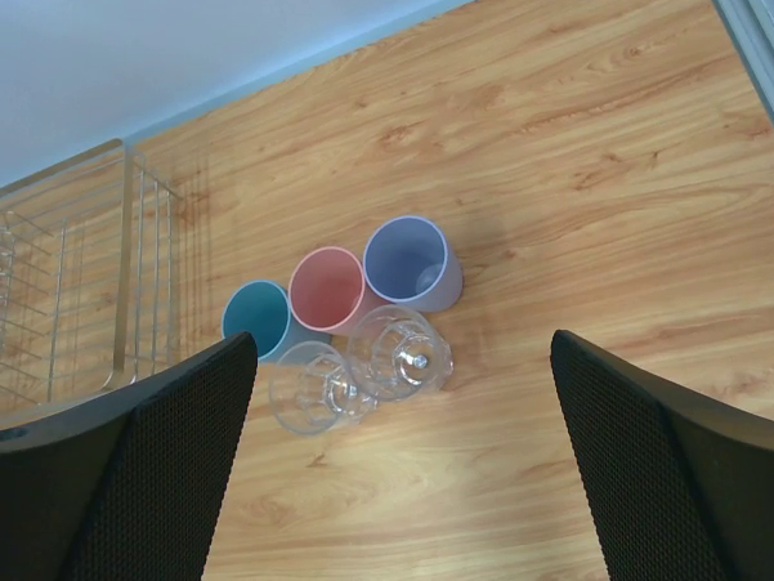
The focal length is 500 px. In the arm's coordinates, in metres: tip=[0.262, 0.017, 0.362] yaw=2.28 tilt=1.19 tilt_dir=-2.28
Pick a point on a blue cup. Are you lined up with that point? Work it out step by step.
Blue cup: pixel (255, 311)
Where the gripper would land if it went straight down: (535, 395)
Offset right in the picture ≈ -0.263 m
Offset up in the picture ≈ 0.083 m
Picture right, in the arm's axes = (cos(yaw), sin(yaw)) = (cos(2.28), sin(2.28)) = (-0.651, 0.759)
Picture up, in the arm's axes = (-sin(yaw), cos(yaw)) = (-0.759, -0.651)
Move = offset right × picture right + offset up × picture up = -0.263 × (-0.651, 0.759) + 0.083 × (-0.759, -0.651) = (0.108, -0.254) m
Goal = tip + move = (0.262, 0.017) + (0.108, -0.254) = (0.370, -0.237) m
Length of the move = √(0.108² + (-0.254)²) = 0.276 m
Lined up (within 0.02 m)? 0.276 ≥ 0.02, so no
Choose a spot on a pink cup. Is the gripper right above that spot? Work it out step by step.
Pink cup: pixel (330, 294)
Where the gripper would land if it went straight down: (535, 395)
Offset right in the picture ≈ -0.192 m
Offset up in the picture ≈ 0.102 m
Picture right, in the arm's axes = (cos(yaw), sin(yaw)) = (cos(2.28), sin(2.28)) = (-0.651, 0.759)
Picture up, in the arm's axes = (-sin(yaw), cos(yaw)) = (-0.759, -0.651)
Move = offset right × picture right + offset up × picture up = -0.192 × (-0.651, 0.759) + 0.102 × (-0.759, -0.651) = (0.048, -0.212) m
Goal = tip + move = (0.262, 0.017) + (0.048, -0.212) = (0.310, -0.195) m
Length of the move = √(0.048² + (-0.212)²) = 0.217 m
Lined up (within 0.02 m)? 0.217 ≥ 0.02, so no
